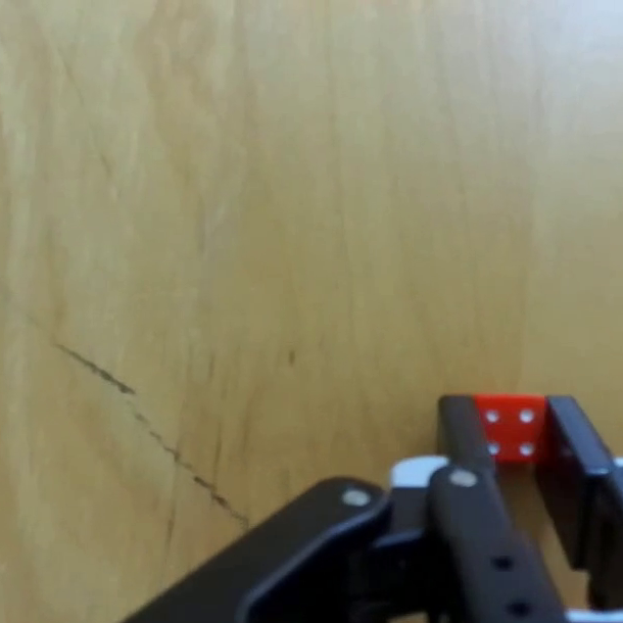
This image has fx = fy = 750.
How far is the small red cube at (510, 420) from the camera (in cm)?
16.3
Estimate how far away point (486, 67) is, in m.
0.186
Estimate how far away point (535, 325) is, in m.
0.180
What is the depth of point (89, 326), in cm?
17.9
